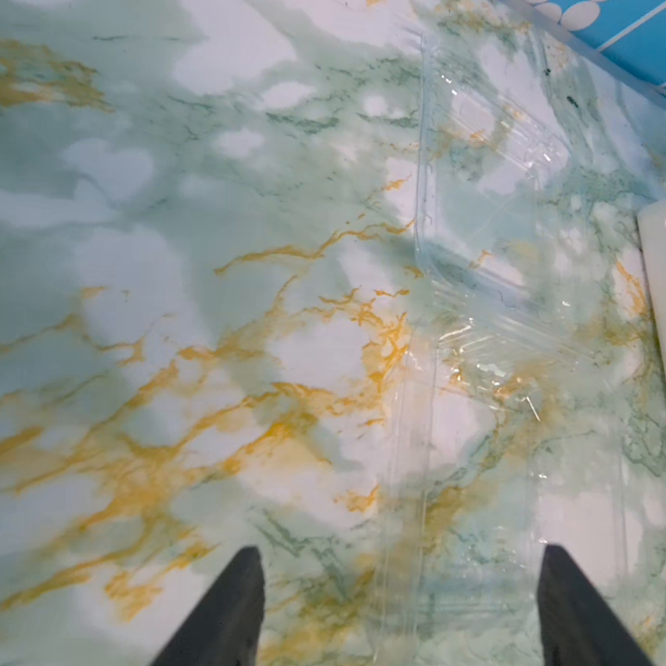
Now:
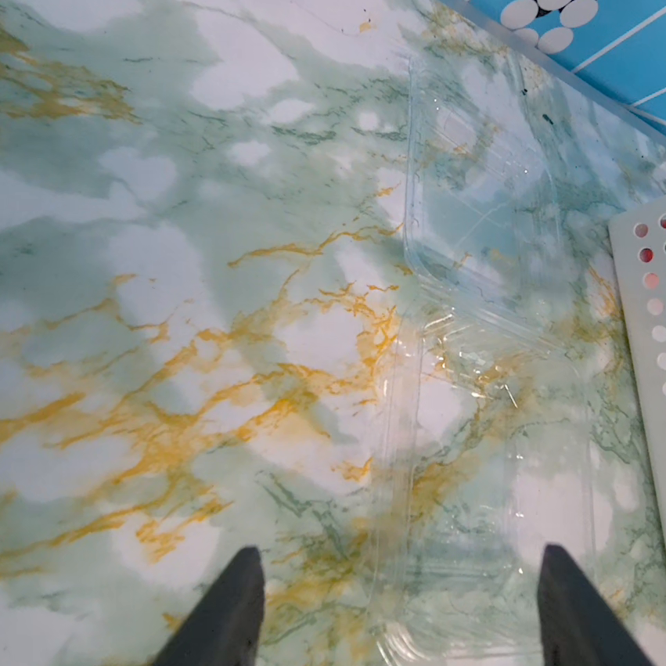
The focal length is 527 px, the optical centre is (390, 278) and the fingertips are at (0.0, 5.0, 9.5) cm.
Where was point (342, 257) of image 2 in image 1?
[345, 260]
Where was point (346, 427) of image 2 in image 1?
[350, 452]
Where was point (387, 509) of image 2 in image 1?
[396, 542]
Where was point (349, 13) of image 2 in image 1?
out of view
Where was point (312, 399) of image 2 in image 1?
[311, 422]
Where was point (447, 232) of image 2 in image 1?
[462, 228]
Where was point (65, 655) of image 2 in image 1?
out of view
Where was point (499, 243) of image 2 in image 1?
[520, 239]
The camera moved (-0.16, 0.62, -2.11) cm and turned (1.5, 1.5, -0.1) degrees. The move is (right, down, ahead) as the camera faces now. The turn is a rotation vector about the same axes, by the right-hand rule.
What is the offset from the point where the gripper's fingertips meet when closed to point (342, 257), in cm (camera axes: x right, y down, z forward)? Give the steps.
Same point in image 1: (345, 260)
Lens distortion: small
Without the rotation = (345, 260) rotated by (-1.5, -1.5, 0.1) degrees = (331, 274)
Shift in y = 274 - 257 = 17 px
Pixels from centre = 274 - 278 = -4 px
Depth = (focal length * move down - pixels from centre * move ahead) / shift = (527 * 0.62 - (-4) * (-2.11)) / 17 = (326.74 - 8.44) / 17 = 318.3 / 17 = 18.7 cm
Right of the camera = (x - centre x) * depth / focal length = (342 - 390) * 18.7 / 527 = -1.7 cm
Down from the camera = (y - centre y) * depth / focal length = (257 - 278) * 18.7 / 527 = -0.7 cm
Offset = (right, down, depth) - fingertips = (-1.7, -0.7, 18.7) - (0.0, 5.0, 9.5) = (-1.7, -5.7, 9.2) cm
Between the fingers? no
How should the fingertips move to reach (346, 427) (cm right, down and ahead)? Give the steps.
Same point in image 1: (350, 452)
Lens distortion: small
Without the rotation = (350, 452) rotated by (-1.5, -1.5, 0.1) degrees = (335, 468)
Shift in y = 468 - 427 = 41 px
Pixels from centre = 468 - 278 = 190 px
Depth = (focal length * move down - pixels from centre * move ahead) / shift = (527 * 0.62 - 190 * (-2.11)) / 41 = (326.74 - (-400.9)) / 41 = 727.64 / 41 = 17.7 cm
Right of the camera ≈ -1.5 cm
Down from the camera ≈ 4.7 cm
Offset = (right, down, depth) - fingertips = (-1.5, 4.7, 17.7) - (0.0, 5.0, 9.5) = (-1.5, -0.3, 8.2) cm
Between the fingers? no
